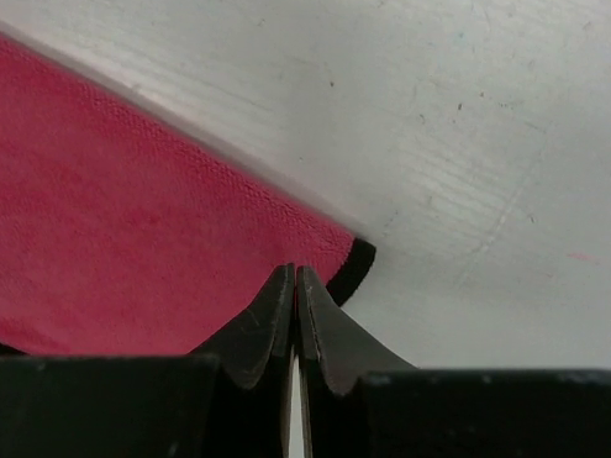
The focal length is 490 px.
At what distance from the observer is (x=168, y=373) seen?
34 mm

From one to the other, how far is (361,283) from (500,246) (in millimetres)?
57

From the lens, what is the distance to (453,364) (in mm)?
219

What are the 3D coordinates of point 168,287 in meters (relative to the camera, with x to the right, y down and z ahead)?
(-0.060, 0.025, 0.211)

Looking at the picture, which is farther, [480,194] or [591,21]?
[480,194]

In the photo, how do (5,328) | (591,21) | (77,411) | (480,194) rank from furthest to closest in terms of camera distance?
(5,328)
(480,194)
(591,21)
(77,411)

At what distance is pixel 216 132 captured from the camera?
0.183m

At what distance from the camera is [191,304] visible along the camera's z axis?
21.4 centimetres

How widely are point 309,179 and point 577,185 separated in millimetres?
100

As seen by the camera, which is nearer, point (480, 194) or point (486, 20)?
point (486, 20)

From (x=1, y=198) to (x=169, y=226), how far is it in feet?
0.227

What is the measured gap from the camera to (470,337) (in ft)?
0.696

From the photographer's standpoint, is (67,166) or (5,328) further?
(5,328)

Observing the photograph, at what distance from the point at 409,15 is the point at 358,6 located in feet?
0.057

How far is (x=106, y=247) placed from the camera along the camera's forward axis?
20.3 centimetres

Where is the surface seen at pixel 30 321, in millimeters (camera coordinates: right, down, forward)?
(-128, 43, 223)

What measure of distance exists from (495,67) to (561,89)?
0.080 feet

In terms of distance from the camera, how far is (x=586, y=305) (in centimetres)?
20.1

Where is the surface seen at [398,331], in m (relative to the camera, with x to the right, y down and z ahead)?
(0.040, 0.045, 0.214)

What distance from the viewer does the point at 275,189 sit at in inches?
7.54

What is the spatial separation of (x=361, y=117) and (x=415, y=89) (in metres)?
0.021

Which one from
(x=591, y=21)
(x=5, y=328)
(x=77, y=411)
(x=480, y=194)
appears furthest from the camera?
(x=5, y=328)

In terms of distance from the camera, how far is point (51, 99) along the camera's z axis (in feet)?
0.574
